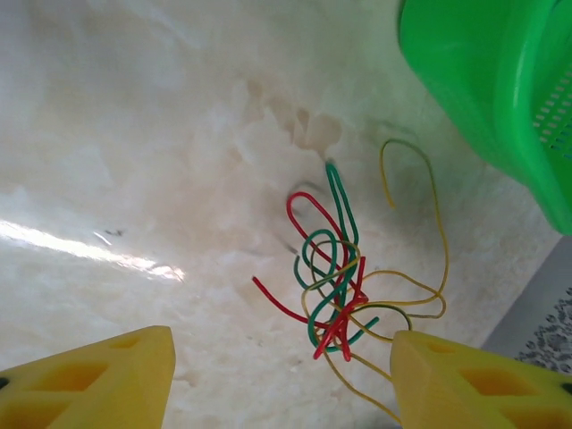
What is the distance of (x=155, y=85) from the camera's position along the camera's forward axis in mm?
157

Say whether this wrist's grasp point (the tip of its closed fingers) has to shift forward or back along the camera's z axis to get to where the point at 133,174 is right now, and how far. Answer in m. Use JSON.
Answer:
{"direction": "forward", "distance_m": 0.075}

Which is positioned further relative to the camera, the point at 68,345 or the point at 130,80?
the point at 68,345

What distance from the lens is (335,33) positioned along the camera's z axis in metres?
0.194

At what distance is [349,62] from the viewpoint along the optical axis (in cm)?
20.6

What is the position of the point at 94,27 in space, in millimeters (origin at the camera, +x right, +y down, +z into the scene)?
(-73, -74, 136)

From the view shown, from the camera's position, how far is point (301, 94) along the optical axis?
19.9 centimetres

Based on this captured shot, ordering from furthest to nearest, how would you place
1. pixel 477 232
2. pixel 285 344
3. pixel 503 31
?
pixel 477 232
pixel 285 344
pixel 503 31

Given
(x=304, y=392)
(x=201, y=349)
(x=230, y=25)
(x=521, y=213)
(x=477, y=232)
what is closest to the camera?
(x=230, y=25)

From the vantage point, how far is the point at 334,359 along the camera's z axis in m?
0.354

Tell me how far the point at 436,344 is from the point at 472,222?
353 mm

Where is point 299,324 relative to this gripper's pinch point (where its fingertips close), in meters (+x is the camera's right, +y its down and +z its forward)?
(0.016, 0.056, 0.201)

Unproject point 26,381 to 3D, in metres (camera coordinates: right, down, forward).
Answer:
(-0.047, 0.030, 0.064)

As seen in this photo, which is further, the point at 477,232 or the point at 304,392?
the point at 477,232

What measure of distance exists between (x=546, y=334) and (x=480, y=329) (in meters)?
0.161

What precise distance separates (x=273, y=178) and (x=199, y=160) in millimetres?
49

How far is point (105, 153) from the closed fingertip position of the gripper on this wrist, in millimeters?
120

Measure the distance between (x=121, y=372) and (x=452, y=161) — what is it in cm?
31.6

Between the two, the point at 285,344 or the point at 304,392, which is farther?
the point at 304,392

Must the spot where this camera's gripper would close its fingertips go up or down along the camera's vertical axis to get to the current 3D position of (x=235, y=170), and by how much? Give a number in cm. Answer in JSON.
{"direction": "up", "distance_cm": 6.1}

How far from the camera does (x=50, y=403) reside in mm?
59

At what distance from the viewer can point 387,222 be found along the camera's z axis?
298 millimetres

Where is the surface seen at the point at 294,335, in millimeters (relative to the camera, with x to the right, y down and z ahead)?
(12, 100, 297)

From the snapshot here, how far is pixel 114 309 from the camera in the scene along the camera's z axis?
0.195 m

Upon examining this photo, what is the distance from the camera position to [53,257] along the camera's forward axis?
165 mm

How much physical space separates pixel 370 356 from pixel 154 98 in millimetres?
353

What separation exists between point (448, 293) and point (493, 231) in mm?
94
